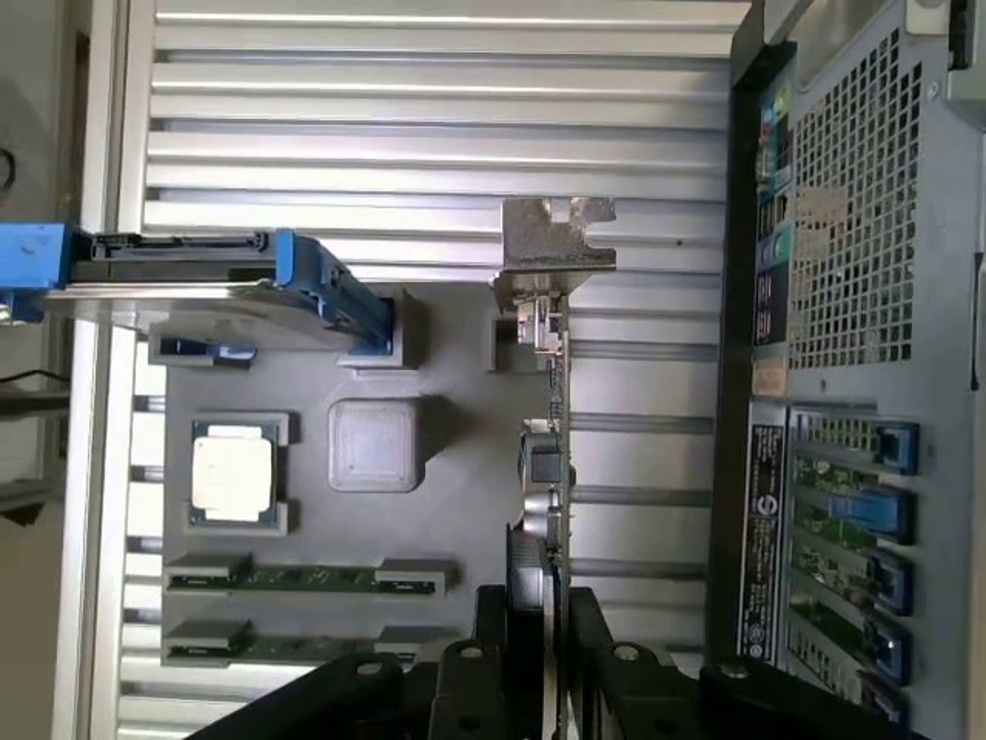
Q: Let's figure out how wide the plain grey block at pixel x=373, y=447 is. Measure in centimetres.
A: About 2.7 centimetres.
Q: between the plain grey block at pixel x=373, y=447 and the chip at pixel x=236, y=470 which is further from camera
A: The chip.
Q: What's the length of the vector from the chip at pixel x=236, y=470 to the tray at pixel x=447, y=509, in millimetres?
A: About 109 millimetres.
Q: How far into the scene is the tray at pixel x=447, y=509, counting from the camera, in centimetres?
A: About 31.7 centimetres.
